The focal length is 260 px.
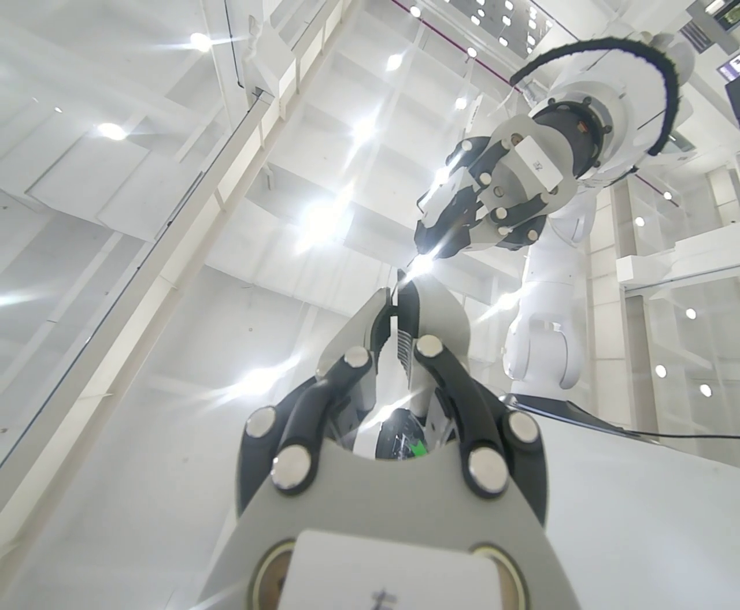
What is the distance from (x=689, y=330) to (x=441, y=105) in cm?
719.1

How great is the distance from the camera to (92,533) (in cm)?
302.2

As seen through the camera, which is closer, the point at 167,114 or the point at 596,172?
the point at 596,172

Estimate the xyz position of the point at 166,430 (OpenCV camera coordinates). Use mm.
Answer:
(-3239, 2076, 3696)

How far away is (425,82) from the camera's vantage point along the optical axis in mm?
5935

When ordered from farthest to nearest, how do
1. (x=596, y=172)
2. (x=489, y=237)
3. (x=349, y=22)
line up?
1. (x=349, y=22)
2. (x=596, y=172)
3. (x=489, y=237)

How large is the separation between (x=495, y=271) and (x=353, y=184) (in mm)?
3495

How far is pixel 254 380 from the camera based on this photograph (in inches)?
178.63

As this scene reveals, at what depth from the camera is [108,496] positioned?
10.500 ft

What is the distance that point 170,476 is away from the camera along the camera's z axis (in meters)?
3.477

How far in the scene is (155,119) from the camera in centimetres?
388.0

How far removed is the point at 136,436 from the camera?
11.655 feet

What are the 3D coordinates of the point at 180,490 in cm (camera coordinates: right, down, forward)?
(-284.0, 274.5, 345.1)

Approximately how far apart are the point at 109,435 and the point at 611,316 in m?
9.451

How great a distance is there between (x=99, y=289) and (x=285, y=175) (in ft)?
11.301

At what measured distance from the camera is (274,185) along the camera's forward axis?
5.486 m

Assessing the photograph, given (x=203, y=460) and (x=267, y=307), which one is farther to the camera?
(x=267, y=307)

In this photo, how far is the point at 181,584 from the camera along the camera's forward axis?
10.339 ft

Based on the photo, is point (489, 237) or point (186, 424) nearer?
point (489, 237)

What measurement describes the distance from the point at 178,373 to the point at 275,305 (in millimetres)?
1768

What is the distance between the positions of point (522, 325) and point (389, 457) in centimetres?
42.5

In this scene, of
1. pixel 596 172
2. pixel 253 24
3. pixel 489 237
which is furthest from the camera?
pixel 253 24

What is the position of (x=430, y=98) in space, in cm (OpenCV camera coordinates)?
(87.9, -430.7, 592.2)
